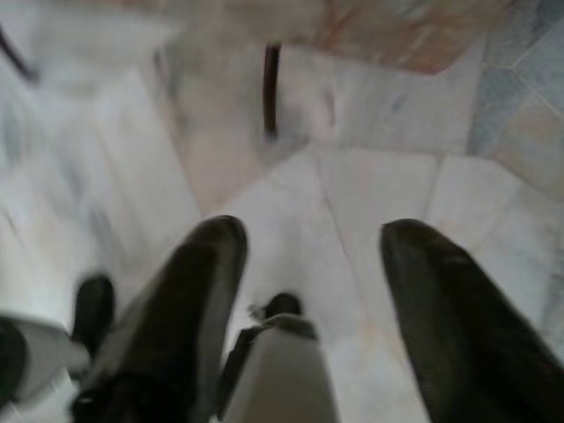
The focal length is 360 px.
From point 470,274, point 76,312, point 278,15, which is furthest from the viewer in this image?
point 76,312

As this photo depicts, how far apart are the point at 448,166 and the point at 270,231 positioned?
0.35m

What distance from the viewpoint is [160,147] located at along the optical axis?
2.144 ft

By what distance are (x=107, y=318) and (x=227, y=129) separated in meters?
0.40

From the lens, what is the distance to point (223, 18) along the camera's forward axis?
1.234 ft

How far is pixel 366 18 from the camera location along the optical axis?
32.6 cm

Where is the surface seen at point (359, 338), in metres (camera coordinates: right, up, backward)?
(0.142, -0.242, -0.633)

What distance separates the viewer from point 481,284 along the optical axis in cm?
6.8

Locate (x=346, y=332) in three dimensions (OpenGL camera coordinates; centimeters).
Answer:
(12.0, -23.1, -63.4)

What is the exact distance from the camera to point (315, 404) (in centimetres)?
9.7

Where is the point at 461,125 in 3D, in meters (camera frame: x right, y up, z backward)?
(0.335, 0.147, -0.648)

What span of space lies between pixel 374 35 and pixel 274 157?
32.7 cm

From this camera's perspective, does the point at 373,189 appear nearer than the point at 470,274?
No

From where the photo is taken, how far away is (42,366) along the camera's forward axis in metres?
0.47

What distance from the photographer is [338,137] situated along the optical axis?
64.8cm

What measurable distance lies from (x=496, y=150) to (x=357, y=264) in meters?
0.34

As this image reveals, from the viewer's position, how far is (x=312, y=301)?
0.64 m

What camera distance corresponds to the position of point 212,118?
0.65 m

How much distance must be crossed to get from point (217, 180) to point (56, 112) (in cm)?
32.8

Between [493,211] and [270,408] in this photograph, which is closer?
[270,408]

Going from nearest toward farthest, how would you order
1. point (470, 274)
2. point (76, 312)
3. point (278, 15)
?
point (470, 274)
point (278, 15)
point (76, 312)

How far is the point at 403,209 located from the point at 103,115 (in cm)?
58.2

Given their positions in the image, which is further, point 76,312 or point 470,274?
point 76,312
